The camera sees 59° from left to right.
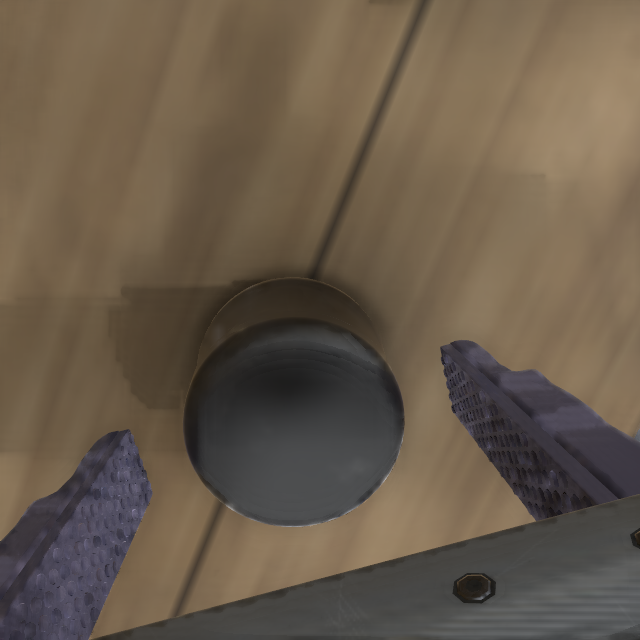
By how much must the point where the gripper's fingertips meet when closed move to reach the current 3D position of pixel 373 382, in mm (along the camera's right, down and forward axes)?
(24, -14, -15)

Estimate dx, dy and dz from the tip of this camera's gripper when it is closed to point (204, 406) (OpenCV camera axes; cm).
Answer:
(-2.6, -0.7, -1.7)

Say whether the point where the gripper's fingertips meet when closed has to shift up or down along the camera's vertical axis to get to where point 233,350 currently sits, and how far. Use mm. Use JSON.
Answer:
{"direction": "up", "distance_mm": 24}

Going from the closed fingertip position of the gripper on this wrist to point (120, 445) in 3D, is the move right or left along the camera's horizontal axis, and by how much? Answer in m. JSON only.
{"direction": "left", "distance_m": 0.051}

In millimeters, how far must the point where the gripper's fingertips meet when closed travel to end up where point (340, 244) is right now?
76

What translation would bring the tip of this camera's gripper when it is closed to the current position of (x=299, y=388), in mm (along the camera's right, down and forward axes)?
(2, -12, -17)

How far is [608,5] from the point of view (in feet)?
0.688

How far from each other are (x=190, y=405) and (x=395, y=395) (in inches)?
2.41

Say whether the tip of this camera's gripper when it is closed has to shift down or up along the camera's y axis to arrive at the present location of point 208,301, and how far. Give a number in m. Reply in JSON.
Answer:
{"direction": "up", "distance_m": 0.040}

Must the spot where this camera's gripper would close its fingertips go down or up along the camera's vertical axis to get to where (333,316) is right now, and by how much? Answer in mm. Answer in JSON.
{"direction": "up", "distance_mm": 33}

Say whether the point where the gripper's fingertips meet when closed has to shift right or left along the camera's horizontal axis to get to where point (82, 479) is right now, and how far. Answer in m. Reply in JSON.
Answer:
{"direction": "left", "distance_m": 0.054}

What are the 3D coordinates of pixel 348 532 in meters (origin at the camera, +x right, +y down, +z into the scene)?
(0.013, 0.094, 0.252)

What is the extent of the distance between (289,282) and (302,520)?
0.086 meters

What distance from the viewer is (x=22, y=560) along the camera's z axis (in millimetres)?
115

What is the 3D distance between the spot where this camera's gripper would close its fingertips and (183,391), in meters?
0.069

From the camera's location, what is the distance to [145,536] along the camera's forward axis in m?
0.247

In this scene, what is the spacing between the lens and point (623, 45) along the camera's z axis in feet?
0.700

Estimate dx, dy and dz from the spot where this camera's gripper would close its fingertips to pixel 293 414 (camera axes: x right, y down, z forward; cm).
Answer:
(0.0, -0.4, -1.5)

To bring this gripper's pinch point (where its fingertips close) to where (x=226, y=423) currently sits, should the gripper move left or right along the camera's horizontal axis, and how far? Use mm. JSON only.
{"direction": "left", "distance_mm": 19}

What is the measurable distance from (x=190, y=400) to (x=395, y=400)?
61mm
